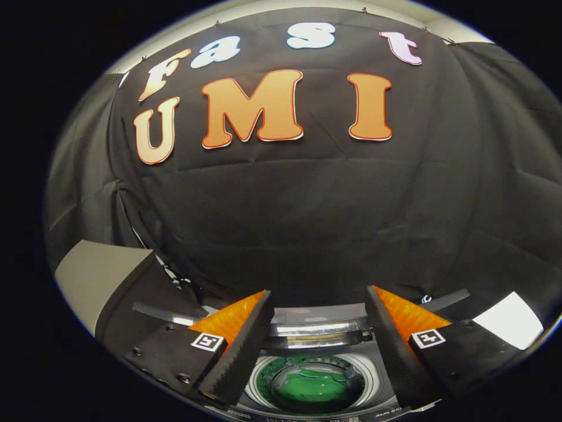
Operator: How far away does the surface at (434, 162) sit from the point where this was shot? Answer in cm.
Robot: 53.9 centimeters
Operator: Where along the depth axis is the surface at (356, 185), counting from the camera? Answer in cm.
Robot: 64.2 centimeters
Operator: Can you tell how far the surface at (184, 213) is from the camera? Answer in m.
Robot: 0.816 meters
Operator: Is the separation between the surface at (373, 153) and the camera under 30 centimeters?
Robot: no
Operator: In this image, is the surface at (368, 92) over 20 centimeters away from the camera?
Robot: yes
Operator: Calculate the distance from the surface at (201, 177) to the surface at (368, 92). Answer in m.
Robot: 0.719 meters
